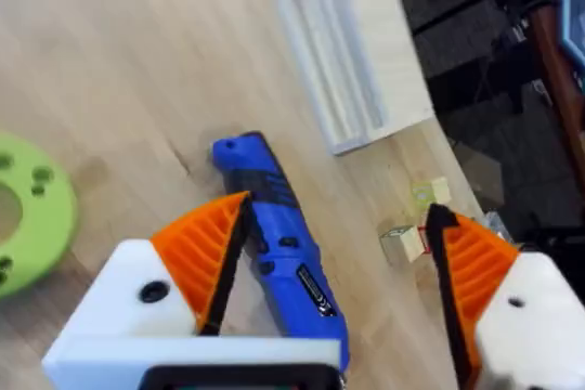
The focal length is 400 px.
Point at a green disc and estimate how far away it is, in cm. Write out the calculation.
Location: (16, 166)
Edges: (28, 143), (28, 285)
Apparent size = 285 - 143 = 142 px
Actual size ≈ 7.8 cm
Depth = focal length * actual size / apparent size = 400 * 7.8 / 142 = 22.0 cm
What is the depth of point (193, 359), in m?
0.122
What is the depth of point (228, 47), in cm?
32.9
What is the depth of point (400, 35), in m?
0.395
